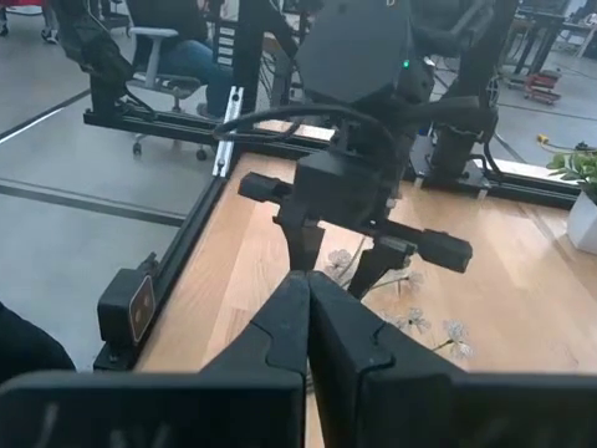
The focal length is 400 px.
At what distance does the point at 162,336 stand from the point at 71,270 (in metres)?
1.385

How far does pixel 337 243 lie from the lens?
0.508m

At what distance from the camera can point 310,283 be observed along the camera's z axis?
94 mm

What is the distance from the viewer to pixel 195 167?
7.752 ft

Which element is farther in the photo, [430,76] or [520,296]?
[520,296]

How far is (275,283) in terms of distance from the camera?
429 mm

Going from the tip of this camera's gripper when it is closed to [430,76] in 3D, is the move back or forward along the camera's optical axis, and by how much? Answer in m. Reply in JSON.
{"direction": "forward", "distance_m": 0.172}

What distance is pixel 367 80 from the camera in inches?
9.02

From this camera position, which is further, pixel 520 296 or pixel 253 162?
pixel 253 162

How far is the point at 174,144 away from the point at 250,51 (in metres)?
2.123

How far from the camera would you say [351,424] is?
0.219ft

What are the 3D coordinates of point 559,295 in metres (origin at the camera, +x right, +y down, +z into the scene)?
(0.306, 0.084, 0.496)

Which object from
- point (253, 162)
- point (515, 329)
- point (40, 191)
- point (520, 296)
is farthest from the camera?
point (40, 191)

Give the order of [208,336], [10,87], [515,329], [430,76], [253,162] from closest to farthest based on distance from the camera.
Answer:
[430,76] → [208,336] → [515,329] → [253,162] → [10,87]

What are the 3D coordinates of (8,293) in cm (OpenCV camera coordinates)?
(-103.4, 24.6, 135.4)

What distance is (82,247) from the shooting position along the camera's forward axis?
1622 millimetres

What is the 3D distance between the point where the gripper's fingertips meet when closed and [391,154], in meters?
0.187

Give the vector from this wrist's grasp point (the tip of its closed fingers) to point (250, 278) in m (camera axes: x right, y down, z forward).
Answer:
(-0.054, 0.040, 0.318)

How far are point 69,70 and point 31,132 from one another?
1.382 metres

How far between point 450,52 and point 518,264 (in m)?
0.361

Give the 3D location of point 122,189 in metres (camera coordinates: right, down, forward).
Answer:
(-0.920, -0.179, 2.039)

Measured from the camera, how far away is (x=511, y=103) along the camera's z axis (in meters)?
4.644

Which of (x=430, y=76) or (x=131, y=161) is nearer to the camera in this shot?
(x=430, y=76)

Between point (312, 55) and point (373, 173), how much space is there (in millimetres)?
81

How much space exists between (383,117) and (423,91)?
35 millimetres

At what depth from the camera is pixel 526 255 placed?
56.0cm

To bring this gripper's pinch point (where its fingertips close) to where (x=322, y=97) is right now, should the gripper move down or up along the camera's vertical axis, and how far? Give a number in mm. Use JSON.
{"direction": "up", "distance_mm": 93}
